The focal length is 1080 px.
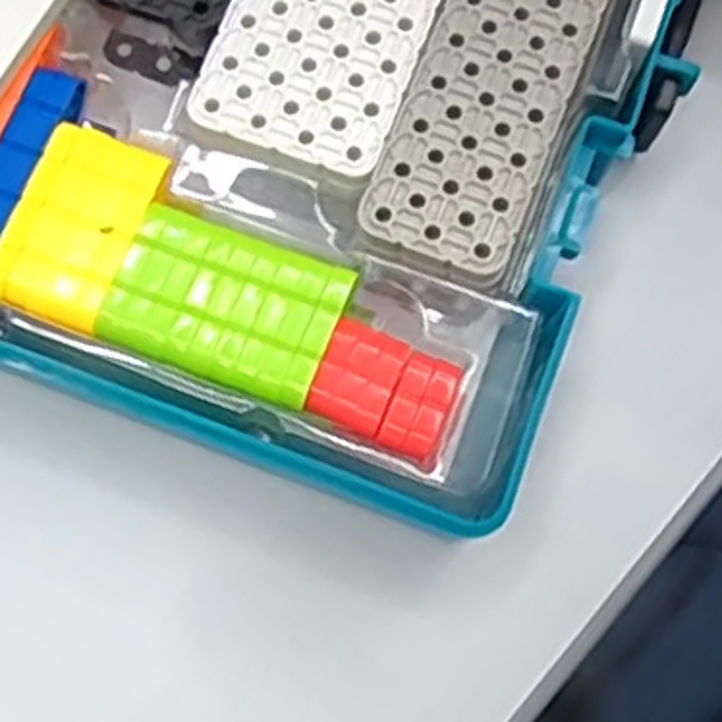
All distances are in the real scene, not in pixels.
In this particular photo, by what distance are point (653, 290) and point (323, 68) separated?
109 millimetres

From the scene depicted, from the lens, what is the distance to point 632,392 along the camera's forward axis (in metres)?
0.299

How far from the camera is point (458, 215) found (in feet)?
0.880

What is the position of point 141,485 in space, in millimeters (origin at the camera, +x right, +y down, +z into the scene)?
(-60, 34, 289)

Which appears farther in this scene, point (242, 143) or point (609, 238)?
point (609, 238)

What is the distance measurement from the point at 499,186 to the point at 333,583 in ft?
0.364

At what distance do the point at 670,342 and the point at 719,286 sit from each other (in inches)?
0.81

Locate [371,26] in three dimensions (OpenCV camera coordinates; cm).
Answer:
(0.2, -8.6, 28.1)

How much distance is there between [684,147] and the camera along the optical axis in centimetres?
31.5

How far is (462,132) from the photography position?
0.274 metres

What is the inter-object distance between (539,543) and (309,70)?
0.136m

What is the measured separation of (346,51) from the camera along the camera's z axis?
0.279m

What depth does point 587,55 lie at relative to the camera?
0.919ft

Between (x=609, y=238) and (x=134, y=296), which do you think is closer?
(x=134, y=296)

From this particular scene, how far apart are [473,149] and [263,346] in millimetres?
72

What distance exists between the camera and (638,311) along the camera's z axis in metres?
0.304

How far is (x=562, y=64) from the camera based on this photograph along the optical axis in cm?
28.0

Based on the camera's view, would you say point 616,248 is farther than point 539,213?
Yes

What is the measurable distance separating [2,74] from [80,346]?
0.074 m

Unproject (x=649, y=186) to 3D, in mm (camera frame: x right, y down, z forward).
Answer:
(80, -49, 312)

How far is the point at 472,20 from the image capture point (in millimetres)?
282
